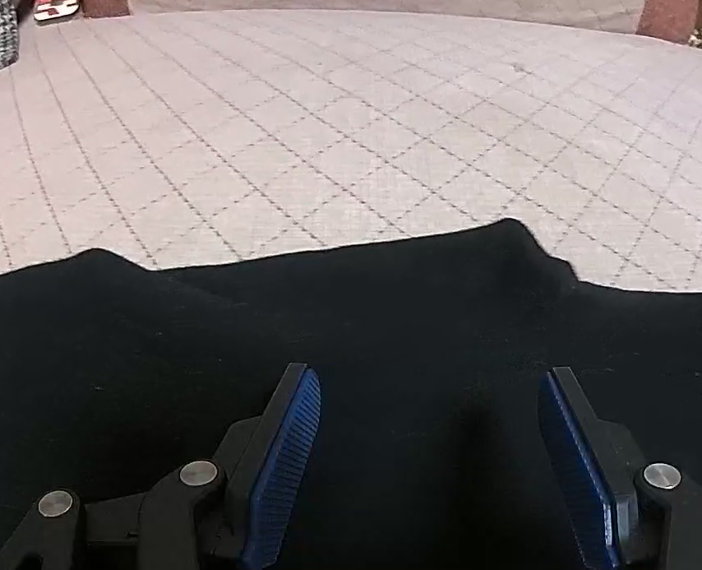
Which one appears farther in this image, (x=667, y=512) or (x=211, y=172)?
(x=211, y=172)

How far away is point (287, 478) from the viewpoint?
0.300 feet

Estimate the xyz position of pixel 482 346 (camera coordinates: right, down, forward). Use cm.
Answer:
(4.2, 2.0, 15.8)

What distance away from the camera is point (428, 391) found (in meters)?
0.142

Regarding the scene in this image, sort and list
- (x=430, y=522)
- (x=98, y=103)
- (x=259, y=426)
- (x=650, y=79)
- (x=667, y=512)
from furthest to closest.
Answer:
(x=650, y=79) > (x=98, y=103) > (x=430, y=522) > (x=259, y=426) > (x=667, y=512)

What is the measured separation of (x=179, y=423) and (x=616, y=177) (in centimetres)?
26.9

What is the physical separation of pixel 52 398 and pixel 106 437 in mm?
22

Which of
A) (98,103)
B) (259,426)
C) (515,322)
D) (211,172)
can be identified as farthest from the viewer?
(98,103)

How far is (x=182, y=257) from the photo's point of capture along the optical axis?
22.6cm

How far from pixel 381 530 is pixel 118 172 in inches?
9.63

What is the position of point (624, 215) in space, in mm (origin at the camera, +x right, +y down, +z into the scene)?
(149, -38, 246)

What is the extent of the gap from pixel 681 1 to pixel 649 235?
1.510 ft

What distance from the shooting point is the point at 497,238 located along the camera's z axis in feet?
0.635

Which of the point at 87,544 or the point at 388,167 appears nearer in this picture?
the point at 87,544

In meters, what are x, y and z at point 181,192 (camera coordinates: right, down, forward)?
(-0.092, -0.048, 0.257)

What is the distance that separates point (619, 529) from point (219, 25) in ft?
1.615

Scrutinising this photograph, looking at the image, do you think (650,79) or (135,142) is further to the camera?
(650,79)

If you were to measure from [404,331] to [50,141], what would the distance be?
0.287 m

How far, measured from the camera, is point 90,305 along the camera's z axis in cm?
14.6

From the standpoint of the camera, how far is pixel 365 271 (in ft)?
0.606

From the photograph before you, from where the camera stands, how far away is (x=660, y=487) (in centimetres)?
6.5

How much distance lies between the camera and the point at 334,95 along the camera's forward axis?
325 millimetres

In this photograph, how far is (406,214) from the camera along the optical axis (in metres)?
0.246
